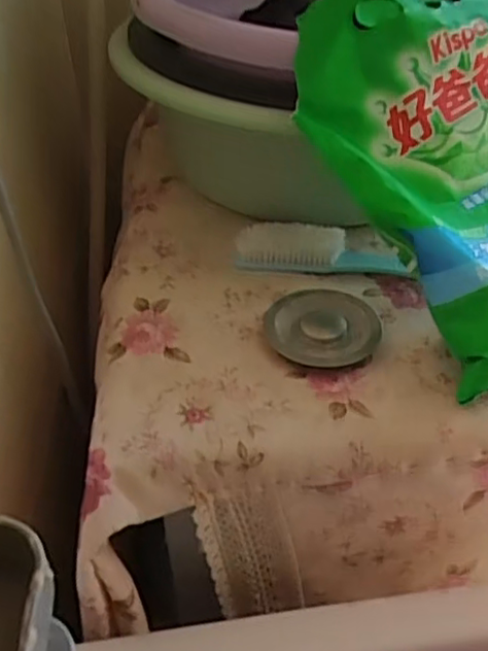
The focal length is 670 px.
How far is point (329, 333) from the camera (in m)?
0.486
